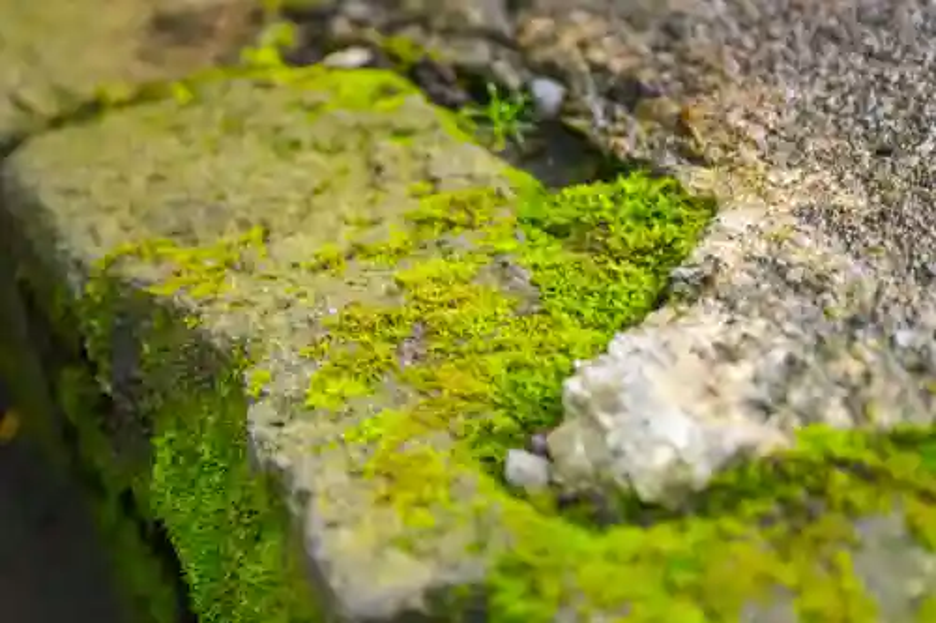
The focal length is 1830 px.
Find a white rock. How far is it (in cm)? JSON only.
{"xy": [648, 423], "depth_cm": 33.1}
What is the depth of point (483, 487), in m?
0.33
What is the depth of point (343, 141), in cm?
42.1
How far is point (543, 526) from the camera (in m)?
0.32
